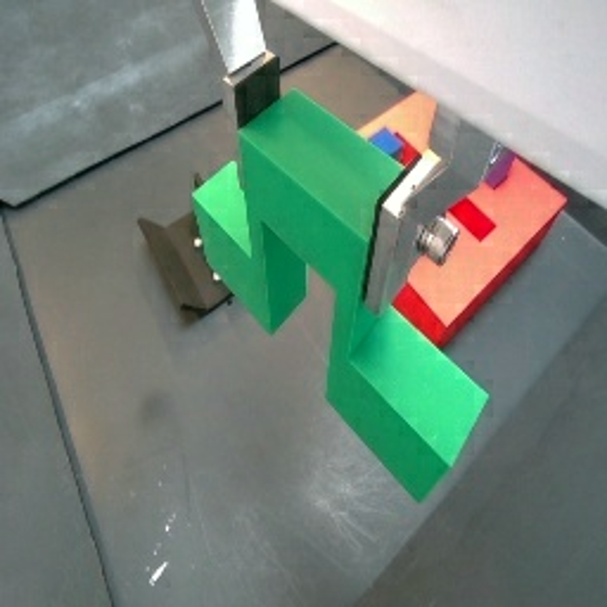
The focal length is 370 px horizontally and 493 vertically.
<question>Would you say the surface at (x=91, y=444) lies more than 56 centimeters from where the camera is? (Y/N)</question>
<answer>N</answer>
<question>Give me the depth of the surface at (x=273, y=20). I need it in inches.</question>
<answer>The surface at (x=273, y=20) sits about 25.2 inches away.</answer>
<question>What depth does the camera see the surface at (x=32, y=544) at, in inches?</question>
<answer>Somewhere near 11.8 inches.</answer>
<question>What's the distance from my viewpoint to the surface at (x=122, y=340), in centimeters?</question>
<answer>It's about 42.4 centimeters away.</answer>
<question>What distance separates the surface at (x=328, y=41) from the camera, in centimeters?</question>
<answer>68.5 centimeters, roughly.</answer>
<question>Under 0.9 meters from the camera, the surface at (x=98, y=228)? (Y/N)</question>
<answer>Y</answer>
